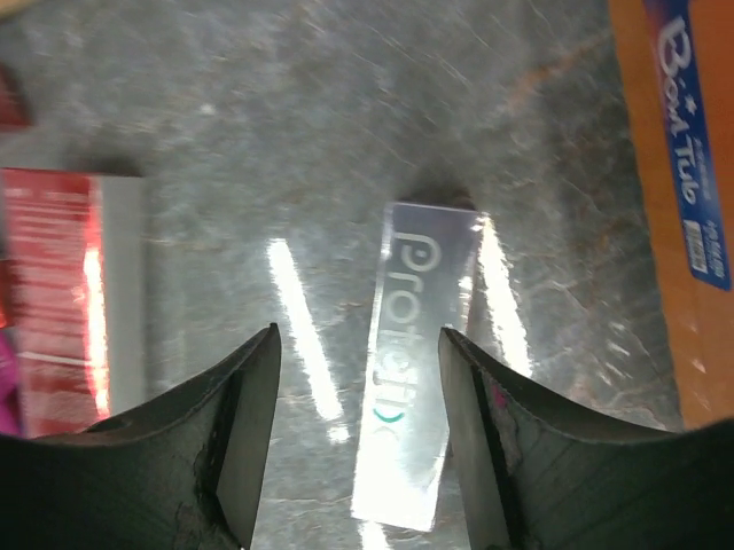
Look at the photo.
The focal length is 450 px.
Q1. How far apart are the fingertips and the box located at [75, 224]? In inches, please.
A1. ~6.8 inches

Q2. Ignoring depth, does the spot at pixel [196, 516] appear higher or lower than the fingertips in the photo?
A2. lower

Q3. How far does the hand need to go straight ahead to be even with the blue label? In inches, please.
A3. ~2.1 inches

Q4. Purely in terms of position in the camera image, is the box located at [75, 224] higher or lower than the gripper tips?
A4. higher

